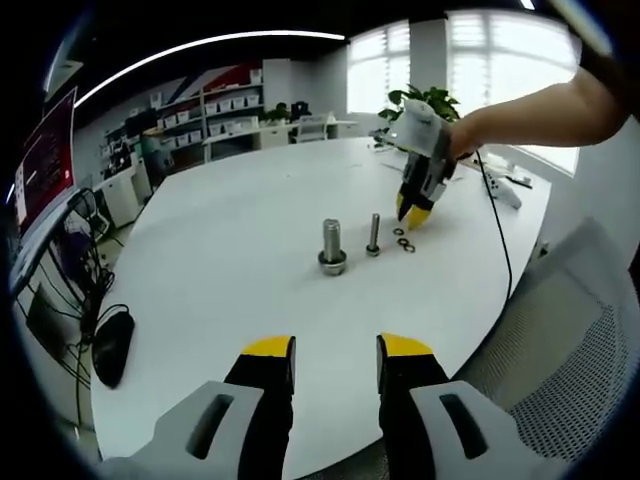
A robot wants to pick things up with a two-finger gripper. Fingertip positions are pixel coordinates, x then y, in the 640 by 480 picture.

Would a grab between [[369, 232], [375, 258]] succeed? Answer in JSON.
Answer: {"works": false, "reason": "misses"}

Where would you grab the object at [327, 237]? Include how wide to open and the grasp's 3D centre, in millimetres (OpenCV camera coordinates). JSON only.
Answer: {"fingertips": [[318, 242], [346, 244]], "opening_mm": 34, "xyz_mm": [-1, 0, 255]}

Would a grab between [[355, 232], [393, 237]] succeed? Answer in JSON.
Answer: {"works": true}

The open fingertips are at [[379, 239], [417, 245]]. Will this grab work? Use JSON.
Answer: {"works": false, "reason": "finger_hits_object"}

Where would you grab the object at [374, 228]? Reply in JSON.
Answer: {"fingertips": [[361, 236], [387, 234]]}

